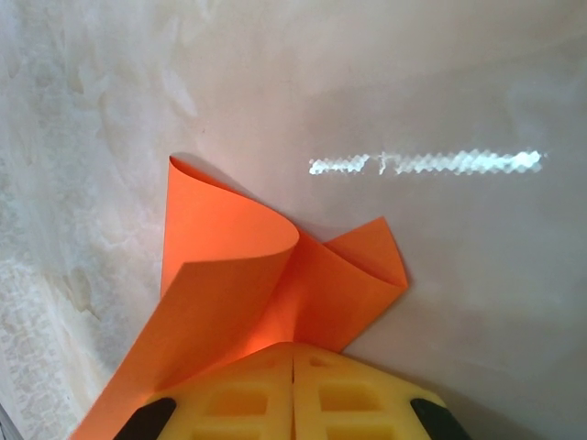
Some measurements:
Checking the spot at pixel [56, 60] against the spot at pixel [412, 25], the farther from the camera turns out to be the spot at pixel [56, 60].
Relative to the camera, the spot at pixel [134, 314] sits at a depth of 5.9 inches.
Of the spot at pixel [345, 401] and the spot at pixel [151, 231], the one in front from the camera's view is the spot at pixel [345, 401].
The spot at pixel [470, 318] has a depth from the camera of 2.4 inches.
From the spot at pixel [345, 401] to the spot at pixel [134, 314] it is 4.3 inches.
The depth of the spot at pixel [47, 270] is 8.6 inches.
